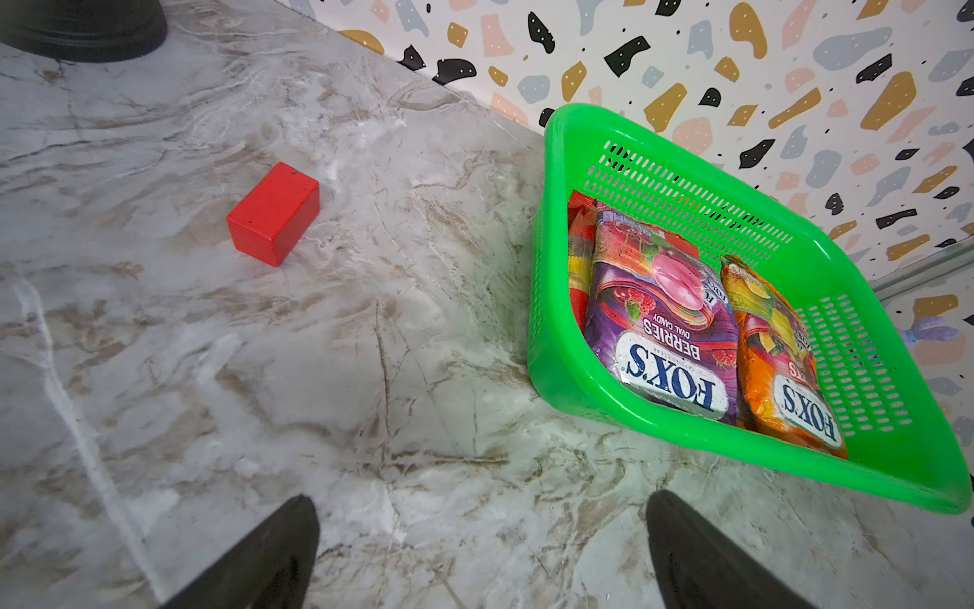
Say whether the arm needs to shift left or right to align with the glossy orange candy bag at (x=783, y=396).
Right, I think.

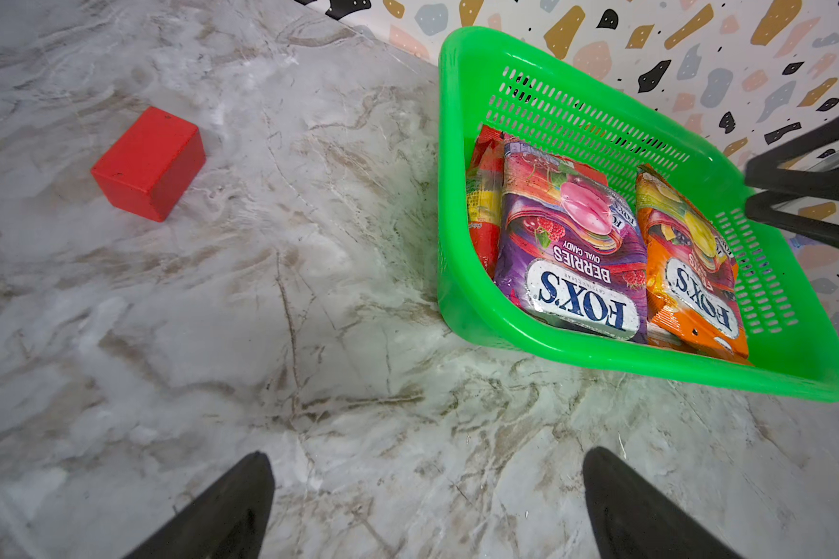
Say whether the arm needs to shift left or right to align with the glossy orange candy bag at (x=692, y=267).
Right, I think.

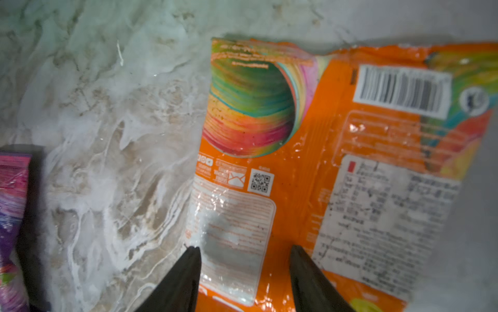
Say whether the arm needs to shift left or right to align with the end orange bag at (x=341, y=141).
Right, I think.

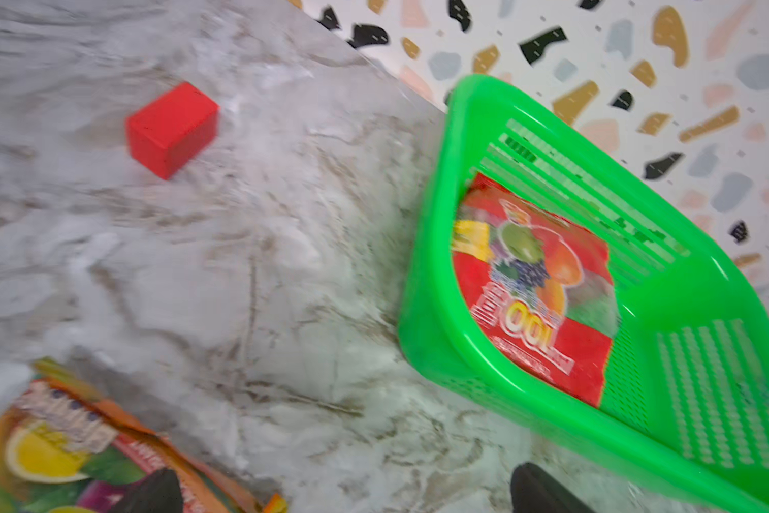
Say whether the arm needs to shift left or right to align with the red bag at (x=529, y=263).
Right, I think.

